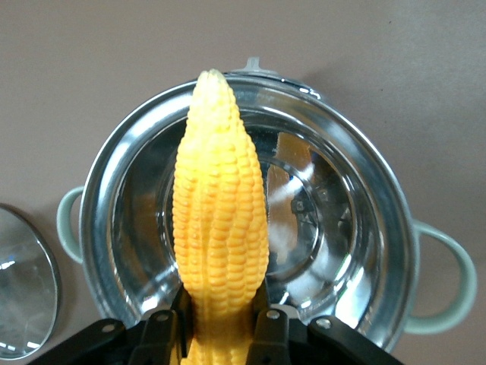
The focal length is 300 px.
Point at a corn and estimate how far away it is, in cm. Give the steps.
Position in the image: (218, 211)
Endpoints: (173, 220), (265, 214)
Size in pixels = √((265 − 173)² + (220 − 214)²) = 92 px
Physical size ≈ 4.3 cm
Depth = focal length × physical size ÷ size in pixels = 300 × 4.3 ÷ 92 = 14.0 cm
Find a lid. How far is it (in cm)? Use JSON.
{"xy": [29, 275], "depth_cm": 38.6}
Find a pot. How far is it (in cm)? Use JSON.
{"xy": [345, 235], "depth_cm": 22.3}
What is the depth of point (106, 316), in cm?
19.5
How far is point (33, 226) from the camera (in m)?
0.415
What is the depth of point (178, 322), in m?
0.117
